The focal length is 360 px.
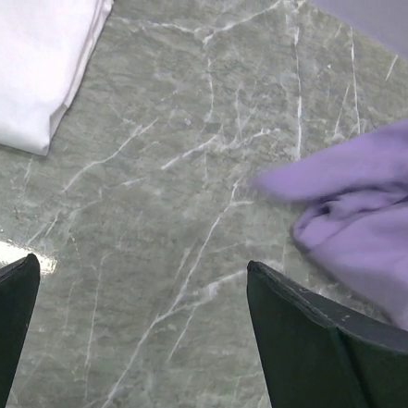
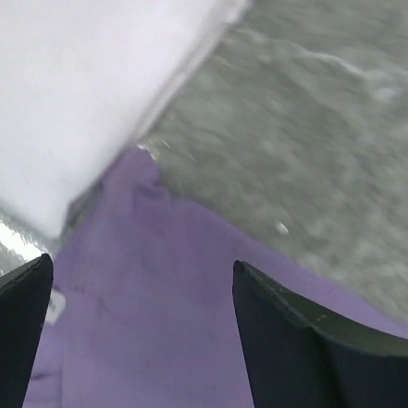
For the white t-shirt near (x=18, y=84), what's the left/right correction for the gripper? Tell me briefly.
It's 7.5 cm left.
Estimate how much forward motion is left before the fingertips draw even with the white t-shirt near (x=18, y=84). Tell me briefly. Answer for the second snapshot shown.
About 11.3 cm.
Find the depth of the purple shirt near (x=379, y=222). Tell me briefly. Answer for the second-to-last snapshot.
Roughly 35.1 cm.
